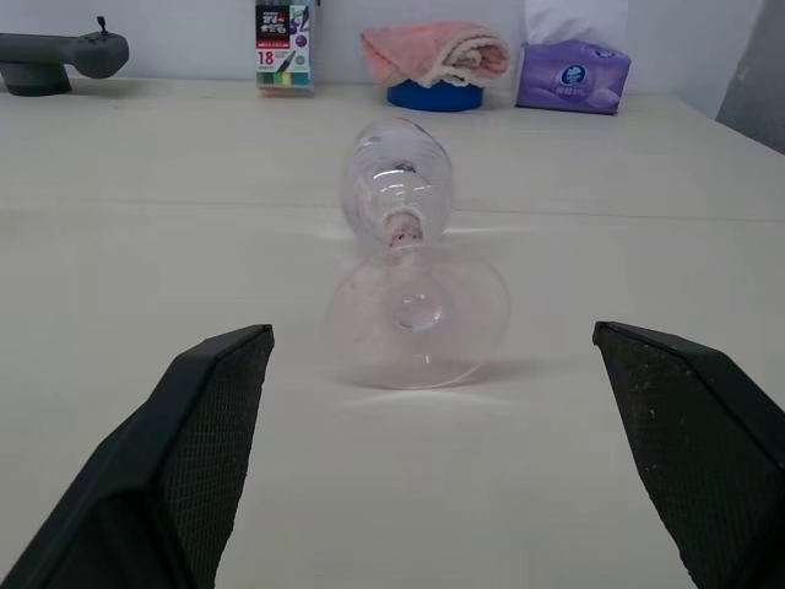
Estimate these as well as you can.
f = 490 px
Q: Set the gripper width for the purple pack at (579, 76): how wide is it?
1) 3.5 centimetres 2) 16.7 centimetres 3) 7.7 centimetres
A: 3) 7.7 centimetres
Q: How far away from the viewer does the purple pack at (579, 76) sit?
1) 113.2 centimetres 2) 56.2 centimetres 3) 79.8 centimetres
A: 2) 56.2 centimetres
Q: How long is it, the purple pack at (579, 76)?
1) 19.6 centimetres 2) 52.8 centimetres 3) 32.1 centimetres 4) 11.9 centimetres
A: 4) 11.9 centimetres
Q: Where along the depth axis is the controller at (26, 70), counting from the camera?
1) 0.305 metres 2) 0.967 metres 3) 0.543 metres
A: 3) 0.543 metres
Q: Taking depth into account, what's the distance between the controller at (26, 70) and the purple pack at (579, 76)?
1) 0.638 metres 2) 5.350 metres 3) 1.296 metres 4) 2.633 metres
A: 1) 0.638 metres
